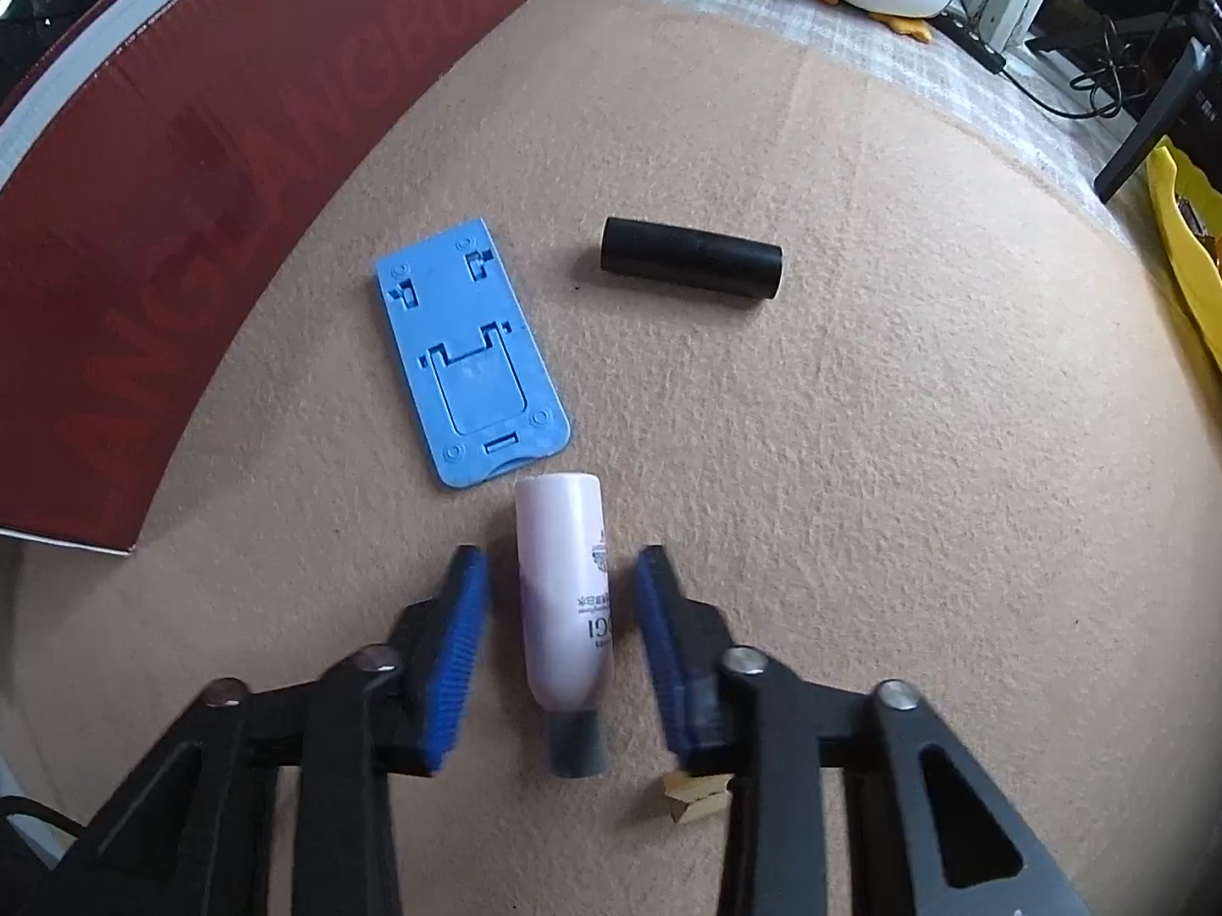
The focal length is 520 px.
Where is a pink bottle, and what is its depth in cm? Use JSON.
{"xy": [561, 600], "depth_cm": 10.8}
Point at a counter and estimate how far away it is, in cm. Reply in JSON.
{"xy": [854, 431], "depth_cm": 13.2}
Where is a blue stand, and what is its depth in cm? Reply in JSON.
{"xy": [470, 350], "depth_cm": 14.1}
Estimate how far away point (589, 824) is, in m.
0.11
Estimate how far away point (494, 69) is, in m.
0.19
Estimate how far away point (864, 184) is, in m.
0.16
